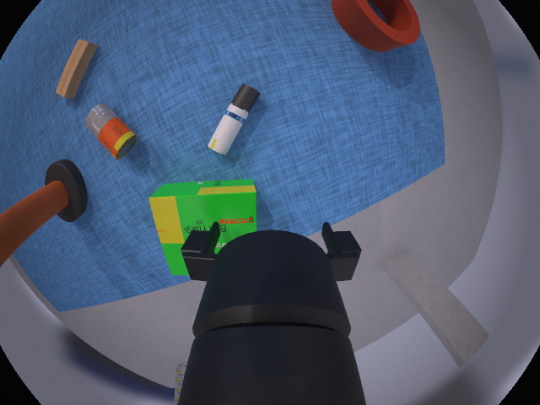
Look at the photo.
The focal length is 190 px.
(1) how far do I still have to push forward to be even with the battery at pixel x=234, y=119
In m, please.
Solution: 0.039 m
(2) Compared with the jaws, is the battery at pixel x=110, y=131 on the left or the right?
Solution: left
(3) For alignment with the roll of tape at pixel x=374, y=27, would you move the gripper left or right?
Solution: right
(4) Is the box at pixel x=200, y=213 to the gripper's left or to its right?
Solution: left
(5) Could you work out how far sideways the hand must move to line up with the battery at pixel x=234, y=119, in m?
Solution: left 0.034 m
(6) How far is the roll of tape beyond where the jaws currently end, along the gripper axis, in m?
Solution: 0.042 m
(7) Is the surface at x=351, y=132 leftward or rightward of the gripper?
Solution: right
